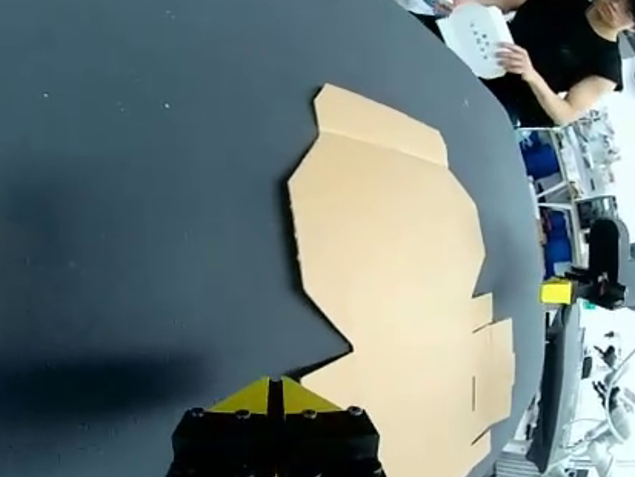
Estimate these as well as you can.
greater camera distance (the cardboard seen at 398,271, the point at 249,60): the cardboard seen at 398,271
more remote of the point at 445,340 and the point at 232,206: the point at 445,340
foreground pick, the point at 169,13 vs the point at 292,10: the point at 169,13
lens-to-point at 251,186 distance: 16.2 cm
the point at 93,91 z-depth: 11.4 cm
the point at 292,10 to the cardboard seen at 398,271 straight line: 22.2 cm
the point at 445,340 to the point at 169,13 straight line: 32.3 cm
